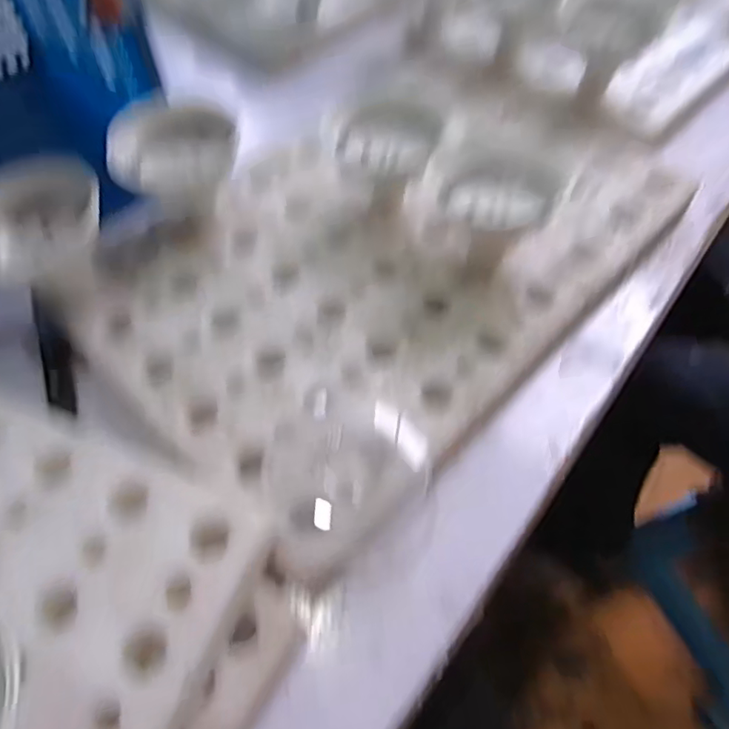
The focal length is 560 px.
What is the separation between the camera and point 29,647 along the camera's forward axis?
12.00 inches

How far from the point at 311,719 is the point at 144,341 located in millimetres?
312

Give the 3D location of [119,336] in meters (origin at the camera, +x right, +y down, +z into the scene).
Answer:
(-0.208, -0.024, 0.472)

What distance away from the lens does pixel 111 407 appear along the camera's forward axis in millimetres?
435

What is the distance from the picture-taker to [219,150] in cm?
49.6

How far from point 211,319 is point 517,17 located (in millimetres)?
531

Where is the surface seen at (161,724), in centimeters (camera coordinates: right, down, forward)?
(-10.6, 18.8, 29.1)

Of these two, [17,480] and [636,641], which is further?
[636,641]

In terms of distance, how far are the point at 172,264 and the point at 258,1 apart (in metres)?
0.48

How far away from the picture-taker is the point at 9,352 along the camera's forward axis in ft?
1.55

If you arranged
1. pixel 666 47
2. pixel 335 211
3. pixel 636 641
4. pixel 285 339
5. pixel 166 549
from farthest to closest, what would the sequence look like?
pixel 636 641, pixel 666 47, pixel 335 211, pixel 285 339, pixel 166 549

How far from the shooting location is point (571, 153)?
57.1 centimetres

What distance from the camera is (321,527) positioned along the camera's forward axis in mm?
366

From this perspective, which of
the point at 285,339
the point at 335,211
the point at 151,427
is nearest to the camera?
the point at 151,427

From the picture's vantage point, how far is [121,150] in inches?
18.88

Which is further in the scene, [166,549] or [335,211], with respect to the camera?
[335,211]

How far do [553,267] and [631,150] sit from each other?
0.612 feet

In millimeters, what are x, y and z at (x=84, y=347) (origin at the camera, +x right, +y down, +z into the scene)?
(-235, -15, 467)

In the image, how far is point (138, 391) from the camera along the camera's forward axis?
443 mm

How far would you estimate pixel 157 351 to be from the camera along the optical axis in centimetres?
46.5

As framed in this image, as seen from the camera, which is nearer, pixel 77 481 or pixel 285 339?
pixel 77 481

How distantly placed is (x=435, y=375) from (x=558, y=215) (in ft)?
0.71

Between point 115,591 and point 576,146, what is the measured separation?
570mm
